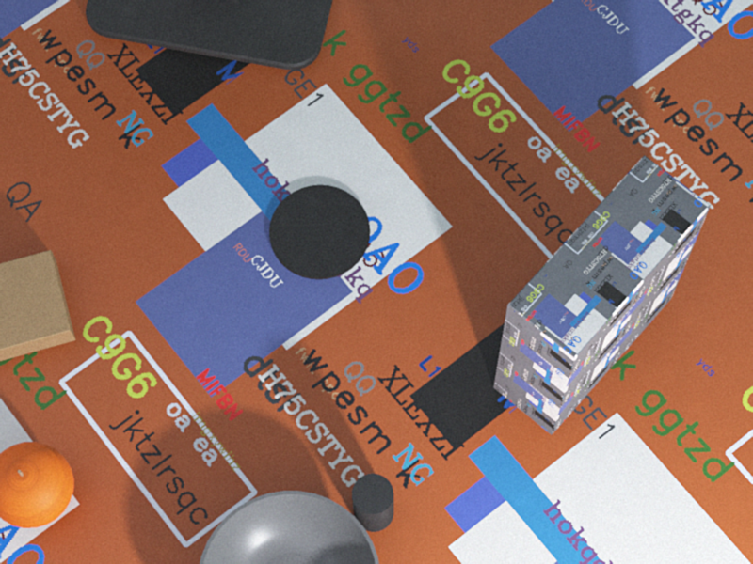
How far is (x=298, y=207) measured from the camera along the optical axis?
4.912 feet

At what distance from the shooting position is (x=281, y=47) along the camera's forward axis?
5.078 ft

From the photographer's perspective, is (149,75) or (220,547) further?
(149,75)

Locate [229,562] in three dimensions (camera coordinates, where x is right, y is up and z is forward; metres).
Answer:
(-0.118, -0.226, 1.372)

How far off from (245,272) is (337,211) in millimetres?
97

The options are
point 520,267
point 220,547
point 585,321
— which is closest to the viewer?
point 585,321

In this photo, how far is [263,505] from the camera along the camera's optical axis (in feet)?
4.495

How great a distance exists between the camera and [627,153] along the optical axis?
4.975 feet

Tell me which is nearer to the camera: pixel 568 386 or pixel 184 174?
pixel 568 386

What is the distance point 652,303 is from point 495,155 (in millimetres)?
220

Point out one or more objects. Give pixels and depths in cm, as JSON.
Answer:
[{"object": "cylinder", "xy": [373, 502], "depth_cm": 134.2}]

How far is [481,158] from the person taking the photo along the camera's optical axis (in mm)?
1516

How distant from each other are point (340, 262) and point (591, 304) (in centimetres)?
29.8

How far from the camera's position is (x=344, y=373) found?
1.446 meters

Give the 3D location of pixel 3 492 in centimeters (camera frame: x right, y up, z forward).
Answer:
(-29.5, -16.6, 135.1)

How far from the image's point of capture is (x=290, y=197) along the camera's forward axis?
4.923 feet

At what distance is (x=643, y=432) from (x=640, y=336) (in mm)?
85

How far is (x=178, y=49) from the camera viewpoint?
1.555 m
